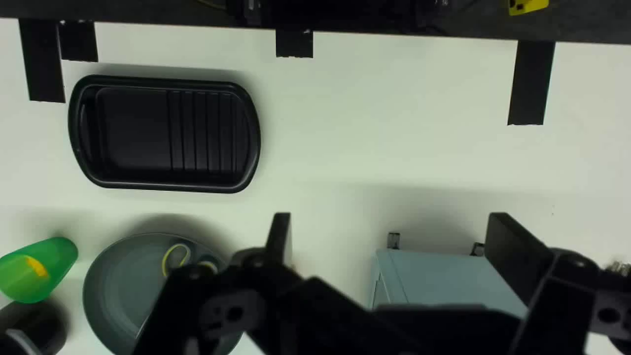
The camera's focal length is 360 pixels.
Query: If I'm looking through this camera, how far away is the black baking tray seen at (132, 128)?
Result: 20.1 inches
Query: What distance separates the spot at (476, 103) from the black baking tray seen at (132, 128)?
Result: 18.9 inches
Query: Is the spot at (426, 183) nearer to the camera than the spot at (377, 312), or the other way round?
Result: The spot at (377, 312)
Query: i need the depth for the spot at (248, 124)
Result: 19.1 inches
